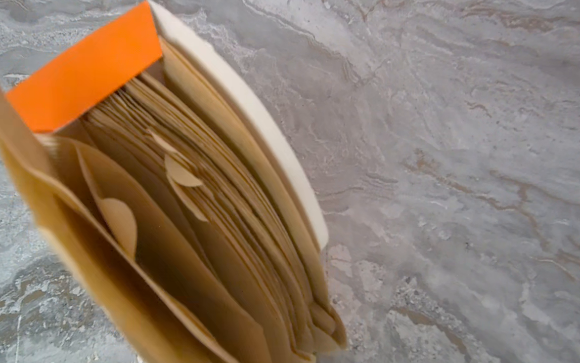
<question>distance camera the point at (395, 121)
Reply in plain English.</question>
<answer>I'd say 22.7 centimetres.</answer>
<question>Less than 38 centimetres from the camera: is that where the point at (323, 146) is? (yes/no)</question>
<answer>yes</answer>
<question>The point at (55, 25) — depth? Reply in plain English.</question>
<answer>The point at (55, 25) sits about 24.3 centimetres away.</answer>
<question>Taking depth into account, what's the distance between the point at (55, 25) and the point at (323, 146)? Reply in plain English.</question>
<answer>I'd say 22.2 centimetres.</answer>
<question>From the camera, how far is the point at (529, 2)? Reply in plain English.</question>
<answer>Somewhere near 26.9 centimetres.</answer>
